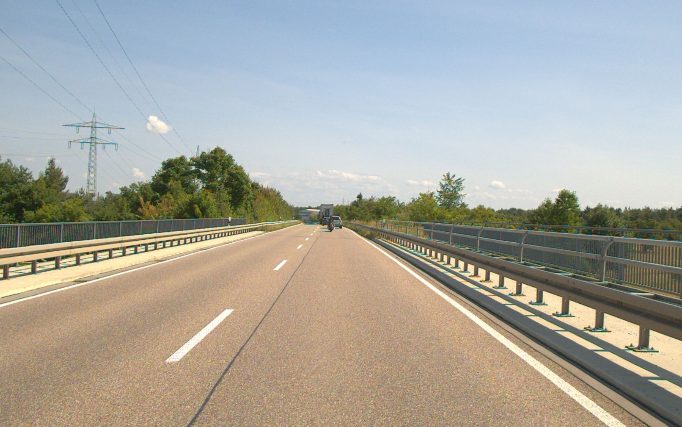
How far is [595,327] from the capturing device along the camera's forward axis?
890 cm

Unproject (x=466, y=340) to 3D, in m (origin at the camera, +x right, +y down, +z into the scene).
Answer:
(1.52, 1.47, 8.28)

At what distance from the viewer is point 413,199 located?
78469 millimetres

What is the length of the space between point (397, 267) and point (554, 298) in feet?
26.5

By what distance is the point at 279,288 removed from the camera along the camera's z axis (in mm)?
13955

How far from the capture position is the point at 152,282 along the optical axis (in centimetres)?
1508

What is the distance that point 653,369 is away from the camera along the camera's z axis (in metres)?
6.49

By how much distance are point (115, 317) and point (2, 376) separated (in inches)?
143

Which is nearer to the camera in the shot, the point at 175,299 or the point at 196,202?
the point at 175,299

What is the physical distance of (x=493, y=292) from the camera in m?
13.0

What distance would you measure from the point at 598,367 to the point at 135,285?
1039 centimetres

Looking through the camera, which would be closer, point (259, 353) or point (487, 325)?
point (259, 353)

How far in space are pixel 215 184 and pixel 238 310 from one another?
59.0 m

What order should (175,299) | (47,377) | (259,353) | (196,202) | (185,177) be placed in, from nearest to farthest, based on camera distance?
(47,377), (259,353), (175,299), (196,202), (185,177)

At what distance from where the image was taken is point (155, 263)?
814 inches

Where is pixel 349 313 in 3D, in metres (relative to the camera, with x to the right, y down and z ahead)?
(0.13, 1.46, 10.53)

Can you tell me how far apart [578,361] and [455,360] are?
4.26 feet

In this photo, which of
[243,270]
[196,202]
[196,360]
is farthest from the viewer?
[196,202]

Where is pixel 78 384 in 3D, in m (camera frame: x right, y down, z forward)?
(-2.33, 1.45, 6.13)

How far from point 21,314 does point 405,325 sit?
5688 mm

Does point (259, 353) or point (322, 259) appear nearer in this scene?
point (259, 353)

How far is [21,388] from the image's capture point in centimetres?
599

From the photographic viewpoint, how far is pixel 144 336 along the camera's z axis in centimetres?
849
